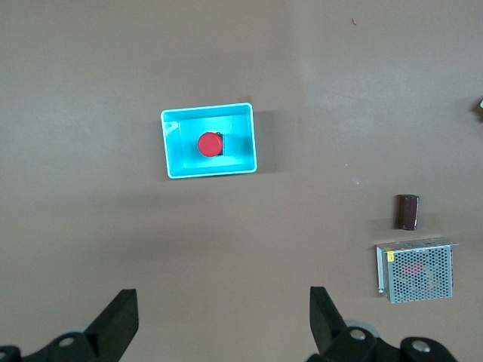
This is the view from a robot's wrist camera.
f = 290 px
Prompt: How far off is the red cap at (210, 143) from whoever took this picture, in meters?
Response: 0.455 meters from the camera.

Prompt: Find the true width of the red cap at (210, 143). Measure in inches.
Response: About 1.5 inches.

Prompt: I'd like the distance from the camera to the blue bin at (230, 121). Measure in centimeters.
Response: Around 52.5 centimeters.

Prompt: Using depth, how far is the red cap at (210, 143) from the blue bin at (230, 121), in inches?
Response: Just about 3.6 inches.

